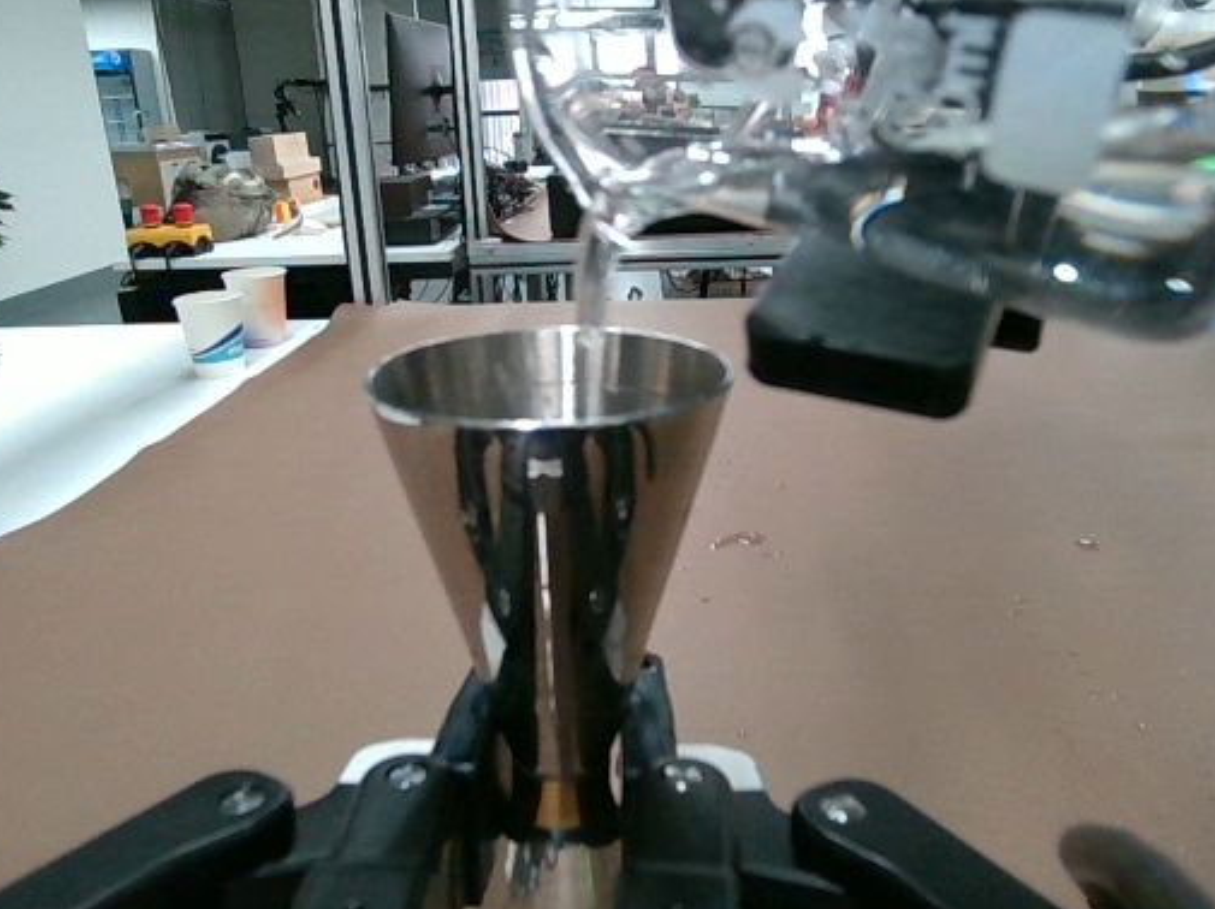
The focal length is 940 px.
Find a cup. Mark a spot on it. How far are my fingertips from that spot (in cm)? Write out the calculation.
Where the fingertips would meet: at (567, 739), depth ≈ 16.4 cm
Cup: at (263, 282), depth ≈ 109.4 cm
Forward = object depth − fingertip depth = 109.4 − 16.4 = 93.0 cm
Right of the fingertips ≈ -41.6 cm
Down from the fingertips ≈ -18.6 cm
Straight-line distance = √(forward² + right² + down²) = √(93.0² + (-41.6)² + (-18.6)²) = 103.6 cm
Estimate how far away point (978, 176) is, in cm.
13.1
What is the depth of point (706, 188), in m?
0.15
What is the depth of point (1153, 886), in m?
0.12
